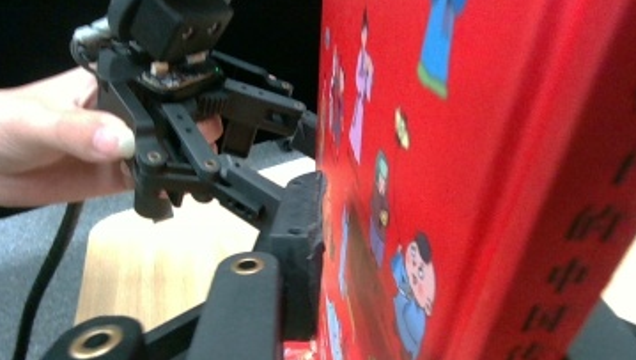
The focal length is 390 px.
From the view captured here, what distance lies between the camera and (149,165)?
0.530 feet

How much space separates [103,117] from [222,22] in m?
0.078

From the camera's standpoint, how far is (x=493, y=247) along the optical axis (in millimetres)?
39

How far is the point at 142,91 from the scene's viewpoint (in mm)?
192

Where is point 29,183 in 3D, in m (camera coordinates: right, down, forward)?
(-0.173, 0.002, 0.238)

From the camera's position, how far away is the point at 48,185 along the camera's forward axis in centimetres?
24.3

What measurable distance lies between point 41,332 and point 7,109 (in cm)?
113.3

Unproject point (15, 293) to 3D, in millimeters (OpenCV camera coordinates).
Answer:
(-901, 339, 1191)

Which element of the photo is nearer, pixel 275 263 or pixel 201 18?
pixel 275 263

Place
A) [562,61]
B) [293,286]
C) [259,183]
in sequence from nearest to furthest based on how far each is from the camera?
1. [562,61]
2. [293,286]
3. [259,183]

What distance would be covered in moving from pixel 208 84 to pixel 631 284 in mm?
326

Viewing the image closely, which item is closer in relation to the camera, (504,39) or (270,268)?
(504,39)

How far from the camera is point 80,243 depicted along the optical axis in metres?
1.339

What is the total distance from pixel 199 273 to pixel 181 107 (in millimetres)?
186

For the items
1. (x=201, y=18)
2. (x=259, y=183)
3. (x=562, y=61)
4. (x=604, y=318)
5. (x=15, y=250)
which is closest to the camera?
(x=562, y=61)

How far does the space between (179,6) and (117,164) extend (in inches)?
4.67

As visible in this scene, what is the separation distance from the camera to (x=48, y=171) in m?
0.238

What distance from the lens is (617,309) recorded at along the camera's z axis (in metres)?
0.257

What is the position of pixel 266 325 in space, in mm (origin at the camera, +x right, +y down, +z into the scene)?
(-8, 23, 60)

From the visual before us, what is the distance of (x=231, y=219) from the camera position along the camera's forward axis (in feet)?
1.287

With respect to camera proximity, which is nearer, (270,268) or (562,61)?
(562,61)

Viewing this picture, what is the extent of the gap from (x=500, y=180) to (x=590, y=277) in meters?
0.016

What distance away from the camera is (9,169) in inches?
8.67
